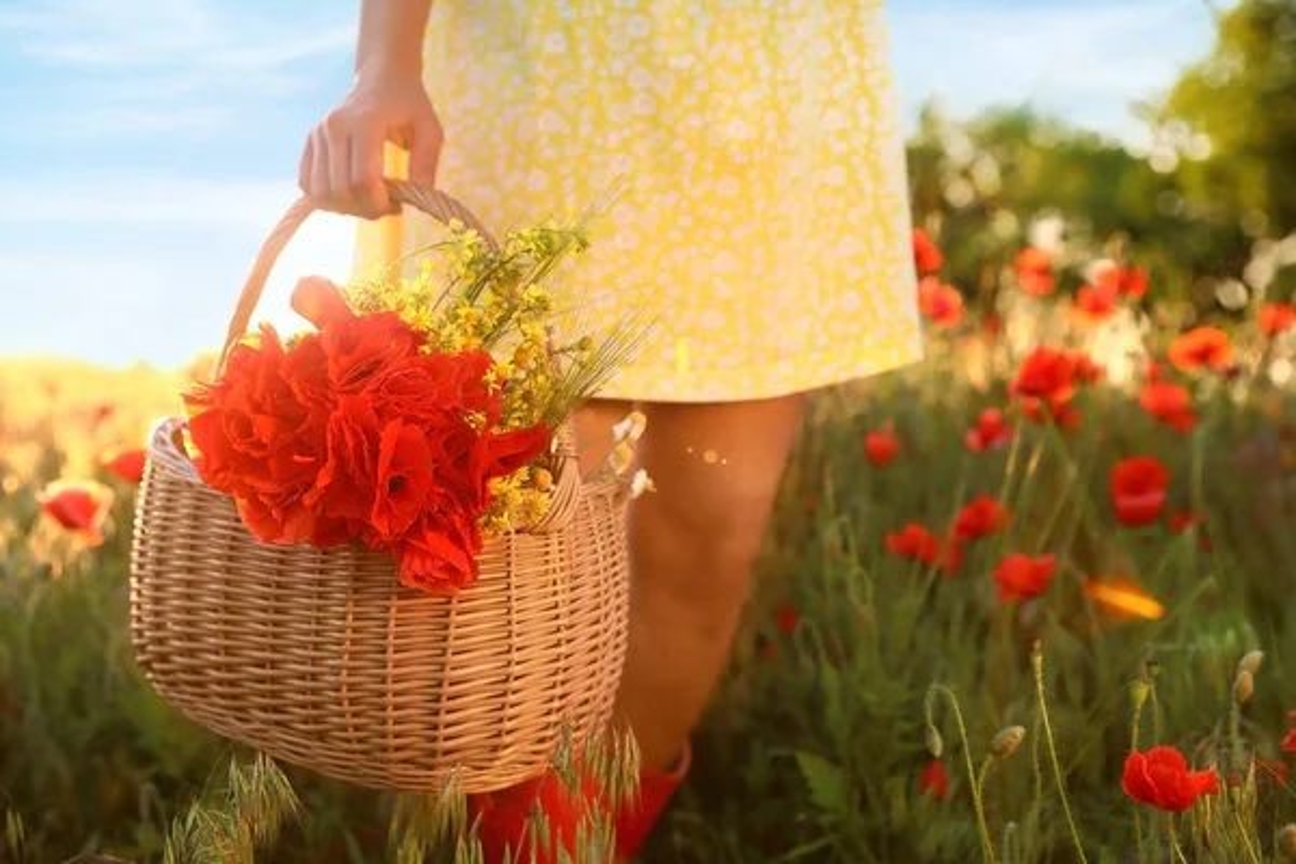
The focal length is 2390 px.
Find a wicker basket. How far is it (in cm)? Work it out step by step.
Location: (376, 631)
Edge pixels: (135, 575), (618, 670)
Size in the image = √((618 − 135)² + (670 − 575)²) = 492 px
Actual size ≈ 39.1 cm
Depth = focal length × actual size ÷ size in the image = 2390 × 39.1 ÷ 492 = 189.9 cm
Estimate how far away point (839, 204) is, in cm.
229.7
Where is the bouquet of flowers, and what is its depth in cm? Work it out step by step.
Location: (409, 407)
Edge pixels: (214, 489), (633, 320)
Size in the image = √((633 − 214)² + (489 − 320)²) = 452 px
Actual size ≈ 34.1 cm
Depth = focal length × actual size ÷ size in the image = 2390 × 34.1 ÷ 452 = 180.3 cm
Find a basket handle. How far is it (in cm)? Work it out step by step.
Location: (439, 212)
Edge pixels: (284, 217), (577, 471)
Size in the image = √((577 − 284)² + (471 − 217)²) = 388 px
Actual size ≈ 31.7 cm
Depth = focal length × actual size ÷ size in the image = 2390 × 31.7 ÷ 388 = 195.3 cm
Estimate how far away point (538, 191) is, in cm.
216.3
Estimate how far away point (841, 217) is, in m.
2.300
